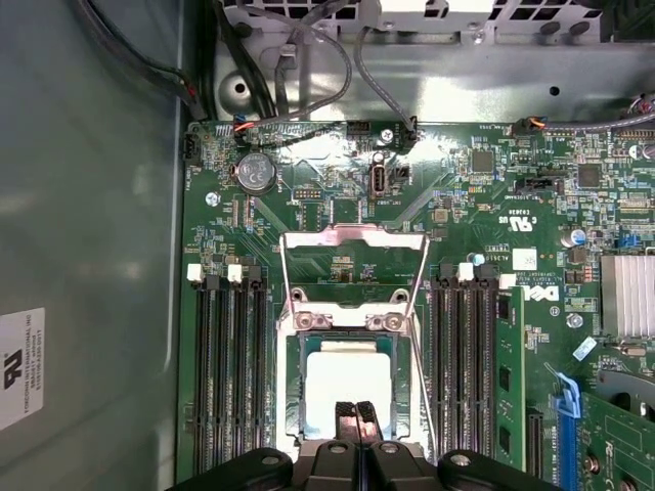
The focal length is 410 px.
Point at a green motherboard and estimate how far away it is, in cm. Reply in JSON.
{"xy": [522, 217], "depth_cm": 21.8}
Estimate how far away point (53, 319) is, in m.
0.123
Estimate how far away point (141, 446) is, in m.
0.187
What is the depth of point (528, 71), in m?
0.236
